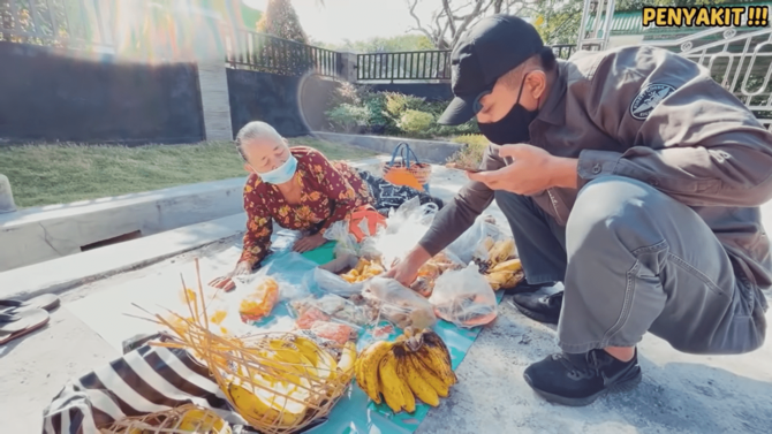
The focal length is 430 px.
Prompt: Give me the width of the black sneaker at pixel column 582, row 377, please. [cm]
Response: ~11.1 centimetres

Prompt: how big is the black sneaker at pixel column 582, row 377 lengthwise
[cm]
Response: ~25.1 centimetres

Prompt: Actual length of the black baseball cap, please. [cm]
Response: ~29.4 centimetres

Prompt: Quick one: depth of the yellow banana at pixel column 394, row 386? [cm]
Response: ~92.4 centimetres

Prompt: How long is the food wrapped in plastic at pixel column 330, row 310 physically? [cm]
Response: ~22.2 centimetres

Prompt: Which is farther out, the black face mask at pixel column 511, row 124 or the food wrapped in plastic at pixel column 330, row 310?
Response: The food wrapped in plastic

